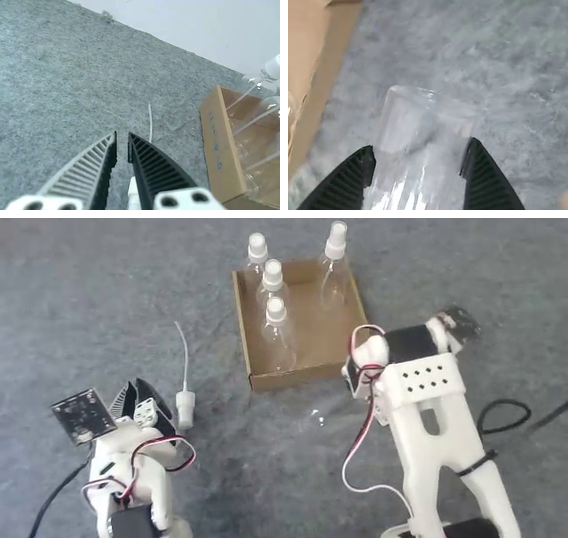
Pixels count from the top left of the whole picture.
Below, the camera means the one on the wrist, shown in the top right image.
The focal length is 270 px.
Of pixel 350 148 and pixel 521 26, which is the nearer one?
pixel 521 26

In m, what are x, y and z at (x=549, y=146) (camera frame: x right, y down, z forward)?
(0.092, 0.031, 0.206)

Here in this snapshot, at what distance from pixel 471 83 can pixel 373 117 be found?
8.4 cm

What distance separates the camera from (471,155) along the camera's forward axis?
12.4 cm

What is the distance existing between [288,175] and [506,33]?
0.644ft

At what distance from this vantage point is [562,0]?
0.17 meters

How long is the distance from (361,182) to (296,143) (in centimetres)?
11.6

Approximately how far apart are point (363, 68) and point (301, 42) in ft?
0.18

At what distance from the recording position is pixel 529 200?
22.3cm

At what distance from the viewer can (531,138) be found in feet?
0.68

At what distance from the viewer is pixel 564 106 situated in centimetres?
19.5

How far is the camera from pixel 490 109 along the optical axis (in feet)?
0.67

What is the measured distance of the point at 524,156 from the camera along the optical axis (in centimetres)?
21.2

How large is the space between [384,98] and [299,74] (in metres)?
0.07

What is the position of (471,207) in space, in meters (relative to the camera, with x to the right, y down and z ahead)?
(0.015, 0.036, 0.094)

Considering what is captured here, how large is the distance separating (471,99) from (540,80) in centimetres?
5.0

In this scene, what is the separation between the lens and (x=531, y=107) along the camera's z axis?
0.652 ft

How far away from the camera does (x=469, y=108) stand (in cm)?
20.7

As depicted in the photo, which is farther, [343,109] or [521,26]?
[343,109]

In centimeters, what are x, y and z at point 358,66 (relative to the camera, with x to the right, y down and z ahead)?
(-5.4, -3.0, 21.1)
